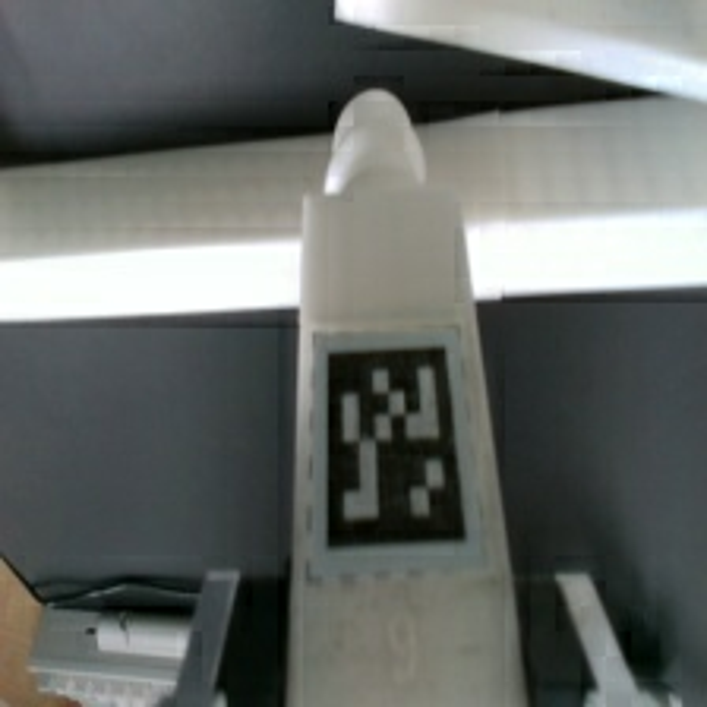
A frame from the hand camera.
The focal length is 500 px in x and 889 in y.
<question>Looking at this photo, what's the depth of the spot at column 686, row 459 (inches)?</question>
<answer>Around 10.5 inches</answer>
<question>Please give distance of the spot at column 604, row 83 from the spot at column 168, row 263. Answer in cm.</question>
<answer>Around 15.3 centimeters</answer>
